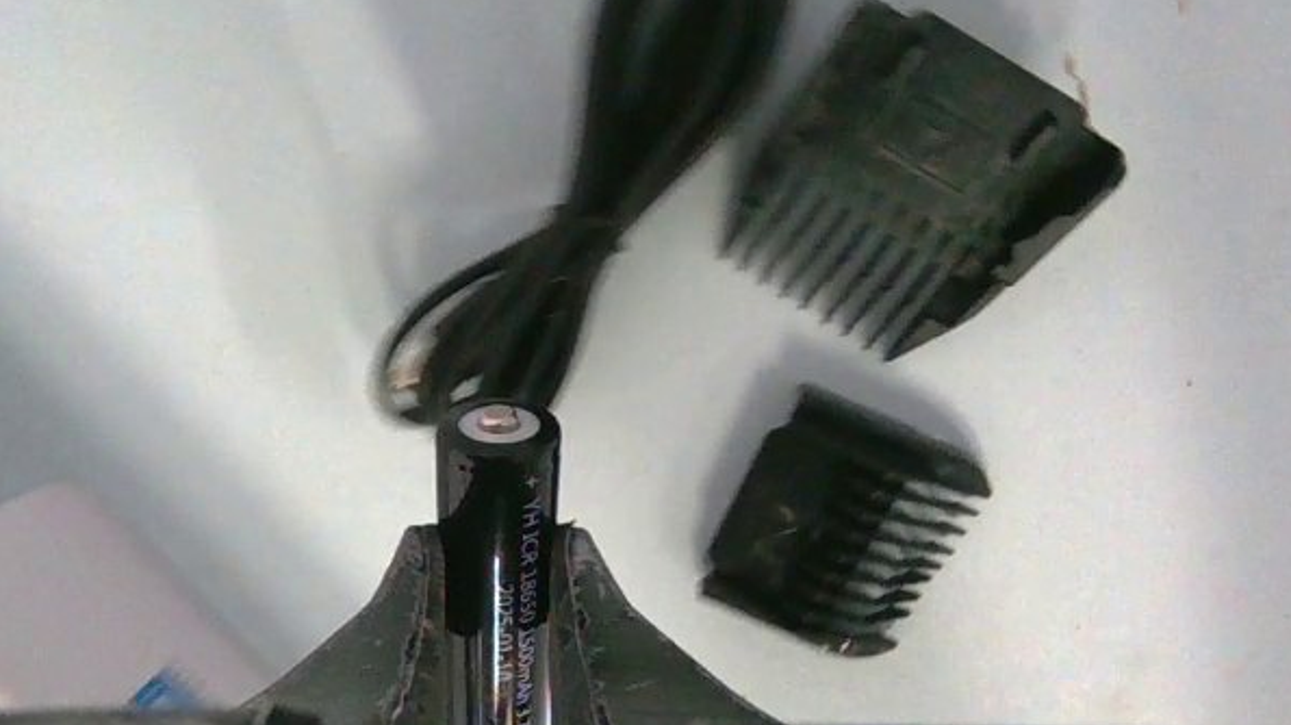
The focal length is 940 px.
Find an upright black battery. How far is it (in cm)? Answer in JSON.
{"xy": [502, 478], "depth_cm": 12.1}
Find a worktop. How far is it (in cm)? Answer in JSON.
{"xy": [1253, 569], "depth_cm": 17.9}
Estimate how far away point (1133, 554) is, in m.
0.18
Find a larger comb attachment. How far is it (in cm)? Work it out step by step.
Position in the image: (916, 168)
Endpoints: (830, 322), (1007, 60)
Size in the image = √((1007 - 830)² + (322 - 60)²) = 316 px
True size ≈ 5.3 cm
Distance from the camera = focal length × true size / size in the image = 940 × 5.3 / 316 = 15.8 cm
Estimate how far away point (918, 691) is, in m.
0.20
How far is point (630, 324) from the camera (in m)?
0.19
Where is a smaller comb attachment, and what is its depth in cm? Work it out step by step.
Position in the image: (845, 519)
Endpoints: (790, 635), (897, 422)
Size in the image = √((897 - 790)² + (635 - 422)²) = 238 px
True size ≈ 4.9 cm
Distance from the camera = focal length × true size / size in the image = 940 × 4.9 / 238 = 19.4 cm
